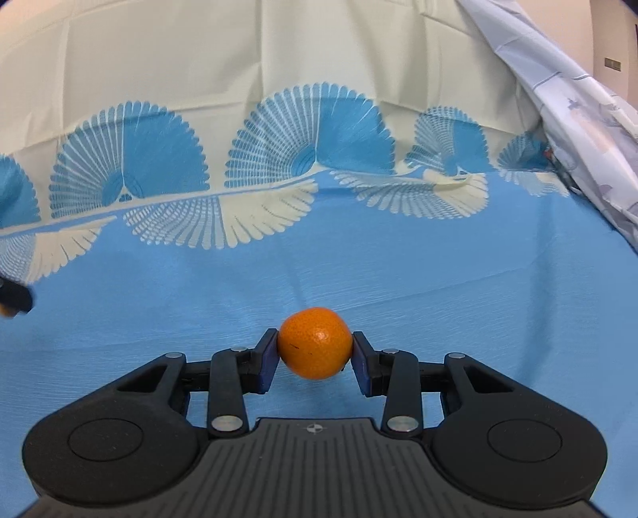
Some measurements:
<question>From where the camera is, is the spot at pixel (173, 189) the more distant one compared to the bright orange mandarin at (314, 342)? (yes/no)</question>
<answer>Yes</answer>
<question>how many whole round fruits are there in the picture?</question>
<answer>just one</answer>
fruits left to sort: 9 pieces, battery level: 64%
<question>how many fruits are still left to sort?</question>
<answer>there are 9 pieces of fruit left to sort.</answer>
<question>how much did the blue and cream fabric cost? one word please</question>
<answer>unknown</answer>
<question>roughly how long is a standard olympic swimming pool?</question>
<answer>an olympic swimming pool is 50 metres long.</answer>
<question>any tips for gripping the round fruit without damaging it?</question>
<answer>squeeze gently and evenly</answer>
